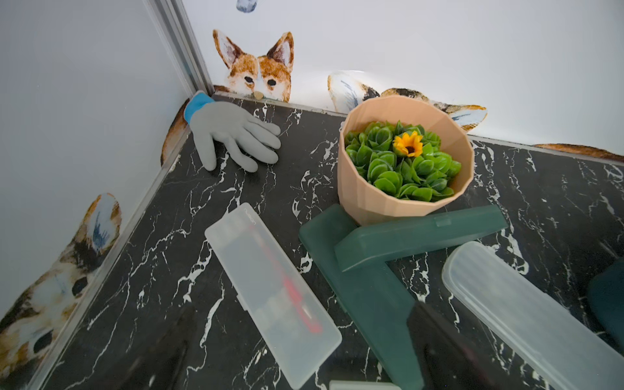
[request] Please say whether the frosted pencil case at (x=270, y=296) lies to the right of the robot's hand.
[reply] no
[request] From the wrist camera, does the peach pot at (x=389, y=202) show up left or right of the gripper?
[reply] right
[request] How far would the fingers have to move in a straight line to touch the dark green pencil case at (x=371, y=296)? A rough figure will do.
[reply] about 18cm
[request] Compute the distance along the gripper's forward axis from the finger tips to the frosted pencil case at (x=270, y=296). A rough figure will do.
[reply] about 11cm
